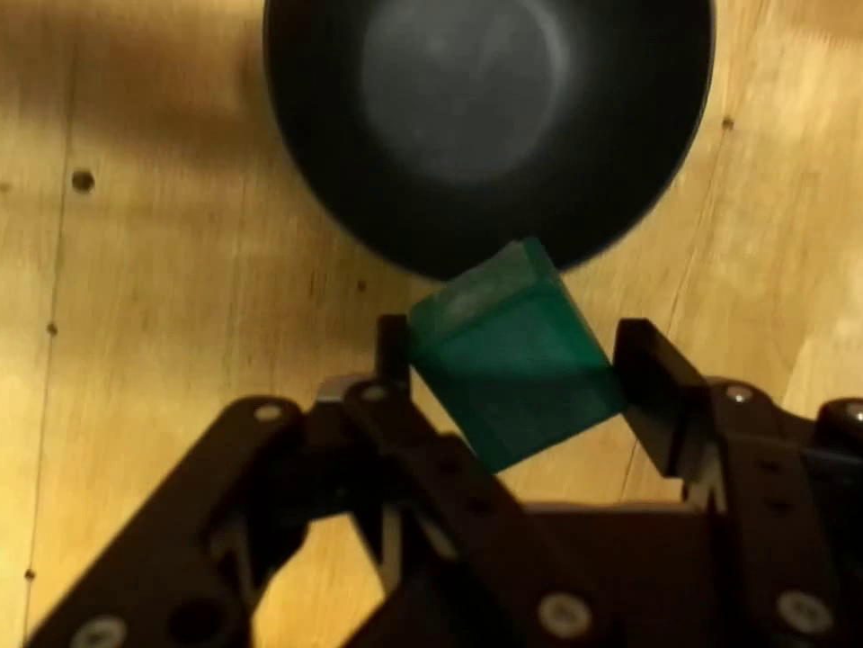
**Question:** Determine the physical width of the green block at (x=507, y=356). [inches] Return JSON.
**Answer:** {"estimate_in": 1.5}

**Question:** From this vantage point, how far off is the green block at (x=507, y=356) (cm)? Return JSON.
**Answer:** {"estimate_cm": 15.1}

